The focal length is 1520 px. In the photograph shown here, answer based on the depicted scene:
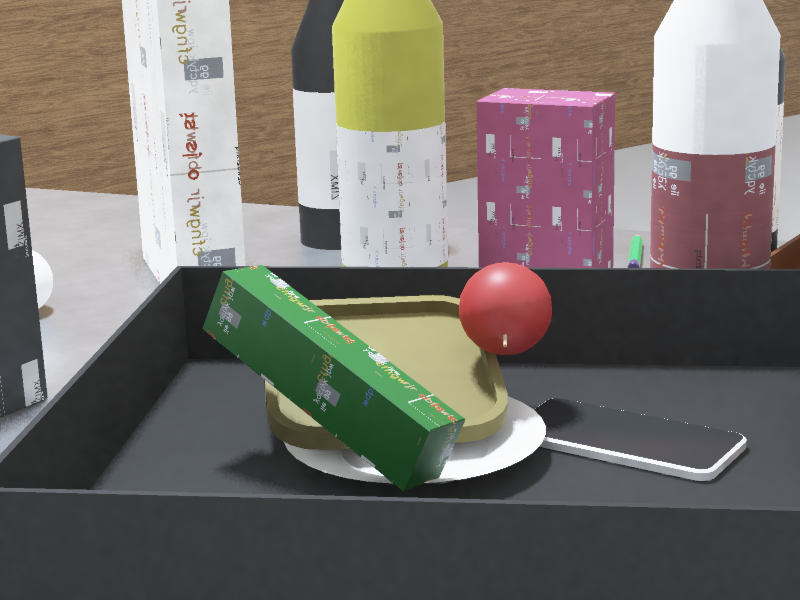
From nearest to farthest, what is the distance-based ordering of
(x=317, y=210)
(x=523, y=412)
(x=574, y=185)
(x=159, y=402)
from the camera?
(x=523, y=412)
(x=159, y=402)
(x=574, y=185)
(x=317, y=210)

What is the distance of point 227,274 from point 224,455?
12.2 cm

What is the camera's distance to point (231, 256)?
4.101 ft

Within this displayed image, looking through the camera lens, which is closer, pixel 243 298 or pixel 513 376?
pixel 243 298

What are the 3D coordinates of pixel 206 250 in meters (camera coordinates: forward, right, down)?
(1.242, -0.159, -0.041)

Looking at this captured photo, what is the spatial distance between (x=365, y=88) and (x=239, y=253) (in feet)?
0.594

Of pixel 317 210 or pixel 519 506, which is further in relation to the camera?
pixel 317 210

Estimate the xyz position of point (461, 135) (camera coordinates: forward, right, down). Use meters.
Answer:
(4.445, 0.180, -0.482)

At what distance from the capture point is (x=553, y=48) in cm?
457.7

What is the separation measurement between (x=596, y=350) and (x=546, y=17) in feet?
11.661

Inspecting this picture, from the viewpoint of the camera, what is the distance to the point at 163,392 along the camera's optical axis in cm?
107.7

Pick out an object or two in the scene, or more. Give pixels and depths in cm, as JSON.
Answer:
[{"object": "phone", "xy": [638, 440], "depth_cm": 94.7}, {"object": "box", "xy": [546, 178], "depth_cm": 124.4}]

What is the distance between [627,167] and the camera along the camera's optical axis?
4.578 metres

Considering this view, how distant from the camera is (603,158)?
1253 millimetres

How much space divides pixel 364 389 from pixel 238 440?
0.500 ft

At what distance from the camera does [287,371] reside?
90.2 cm

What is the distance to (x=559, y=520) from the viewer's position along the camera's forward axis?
0.714 m

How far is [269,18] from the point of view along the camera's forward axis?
398.0 cm
